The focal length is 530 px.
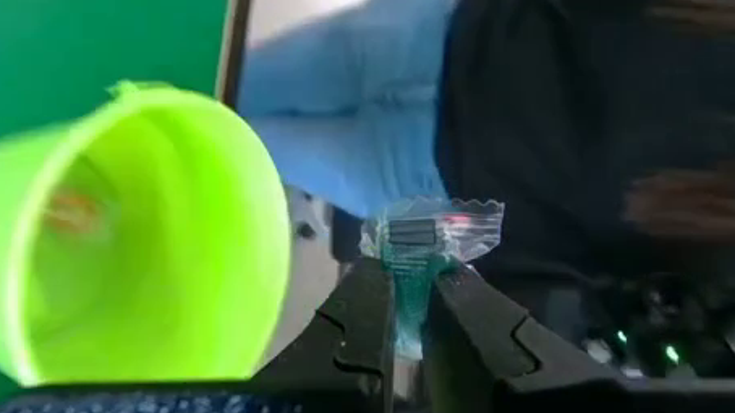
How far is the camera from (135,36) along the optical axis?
0.325 meters

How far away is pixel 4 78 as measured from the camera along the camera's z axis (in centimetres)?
25.8

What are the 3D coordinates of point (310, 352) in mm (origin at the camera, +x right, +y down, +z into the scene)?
(-7, 18, 65)

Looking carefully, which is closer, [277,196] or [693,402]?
[693,402]

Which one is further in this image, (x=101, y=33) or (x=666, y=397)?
(x=101, y=33)

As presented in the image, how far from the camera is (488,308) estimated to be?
78 millimetres

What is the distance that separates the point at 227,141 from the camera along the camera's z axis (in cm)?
26.0

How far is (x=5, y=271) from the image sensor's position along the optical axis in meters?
0.164

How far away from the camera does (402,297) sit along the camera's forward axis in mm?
92

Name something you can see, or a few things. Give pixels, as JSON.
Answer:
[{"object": "clear-wrapped candy", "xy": [433, 230]}, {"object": "clear wrapper", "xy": [407, 272]}]

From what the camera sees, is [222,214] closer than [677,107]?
Yes

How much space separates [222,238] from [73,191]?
9.0 centimetres

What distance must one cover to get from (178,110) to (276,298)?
109 mm

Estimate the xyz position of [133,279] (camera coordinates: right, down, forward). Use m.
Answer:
(-0.141, 0.044, 0.316)

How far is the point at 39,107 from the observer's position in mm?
275

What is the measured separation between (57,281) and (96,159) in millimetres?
72

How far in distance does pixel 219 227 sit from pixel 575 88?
1.253 ft

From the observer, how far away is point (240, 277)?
0.288m
